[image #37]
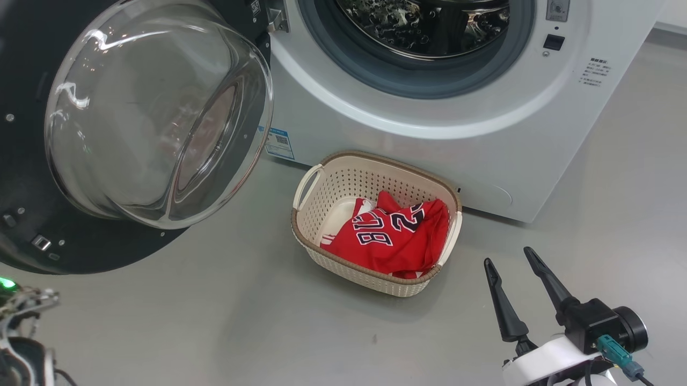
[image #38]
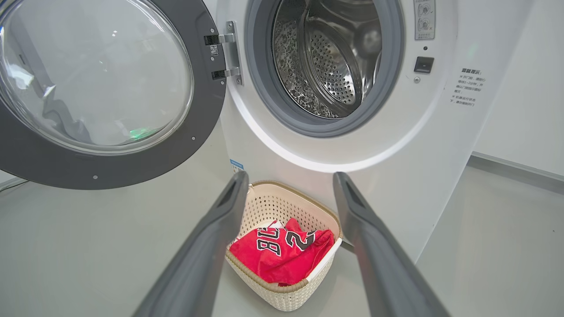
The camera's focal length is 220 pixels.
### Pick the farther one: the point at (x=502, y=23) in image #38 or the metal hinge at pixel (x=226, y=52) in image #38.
the metal hinge at pixel (x=226, y=52) in image #38

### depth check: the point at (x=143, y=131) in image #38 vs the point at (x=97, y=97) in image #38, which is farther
the point at (x=143, y=131) in image #38

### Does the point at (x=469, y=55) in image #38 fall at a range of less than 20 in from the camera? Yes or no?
yes

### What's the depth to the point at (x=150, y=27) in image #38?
roughly 14.5 in

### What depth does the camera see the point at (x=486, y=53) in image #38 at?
roughly 9.9 in

